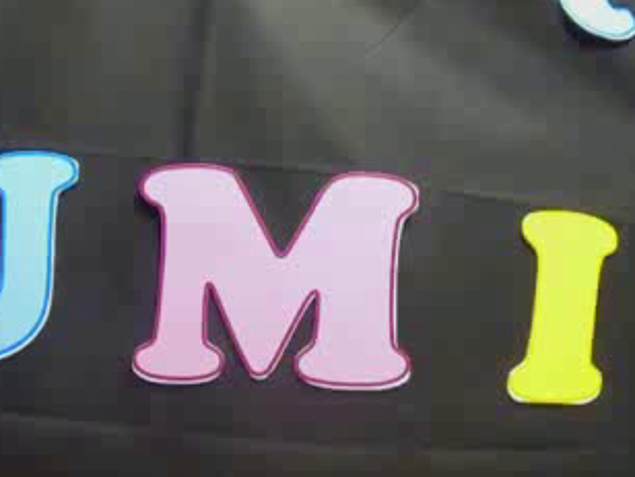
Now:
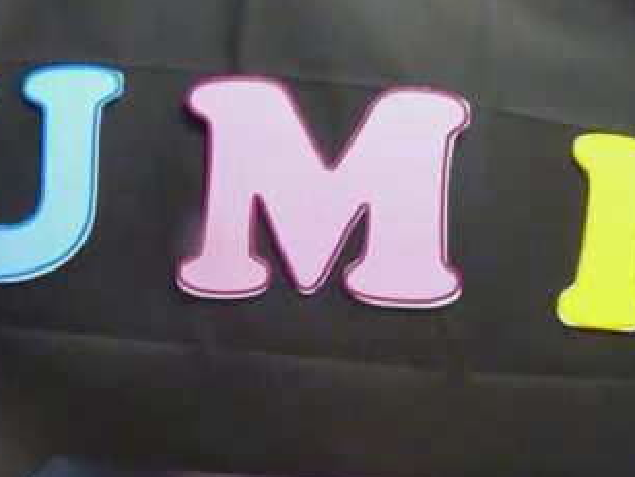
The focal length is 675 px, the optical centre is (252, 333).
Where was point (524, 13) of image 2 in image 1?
[473, 91]
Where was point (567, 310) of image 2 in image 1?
[518, 387]
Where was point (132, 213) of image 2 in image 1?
[88, 300]
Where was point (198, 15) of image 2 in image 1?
[154, 98]
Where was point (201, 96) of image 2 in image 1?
[154, 184]
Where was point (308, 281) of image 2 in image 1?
[260, 367]
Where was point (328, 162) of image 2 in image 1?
[279, 249]
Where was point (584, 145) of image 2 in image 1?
[533, 223]
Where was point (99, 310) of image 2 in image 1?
[57, 393]
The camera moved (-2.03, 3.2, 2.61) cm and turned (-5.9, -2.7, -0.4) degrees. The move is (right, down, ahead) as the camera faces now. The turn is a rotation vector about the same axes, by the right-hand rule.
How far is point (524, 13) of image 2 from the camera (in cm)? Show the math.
Same point in image 1: (473, 91)
Lens distortion: too large to triangulate
Depth ~ 84.3 cm
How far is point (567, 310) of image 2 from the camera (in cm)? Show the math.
Same point in image 1: (518, 387)
Lens distortion: too large to triangulate
Depth ~ 89.3 cm
